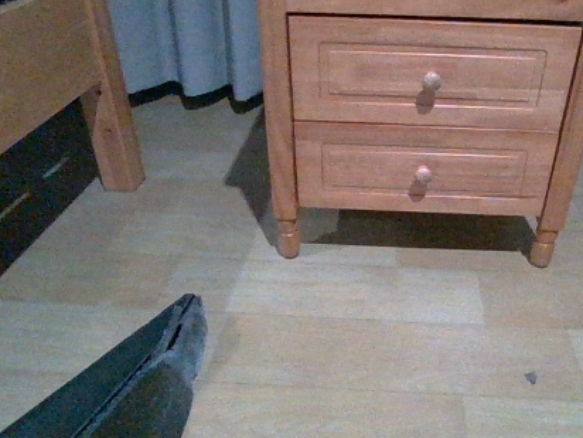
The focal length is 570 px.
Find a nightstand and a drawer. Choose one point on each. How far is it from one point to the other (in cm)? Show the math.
Nightstand: pixel (436, 47), depth ≈ 71.3 cm
Drawer: pixel (385, 71), depth ≈ 73.0 cm
Gap in the image plane ≈ 6.9 cm
Depth gap = 73.0 - 71.3 = 1.7 cm
Distance = √(gap in the image plane² + depth gap²) = √(6.9² + 1.7²) = 7.1 cm
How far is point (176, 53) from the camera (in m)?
1.23
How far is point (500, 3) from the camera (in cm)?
67.6
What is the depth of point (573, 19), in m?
0.69
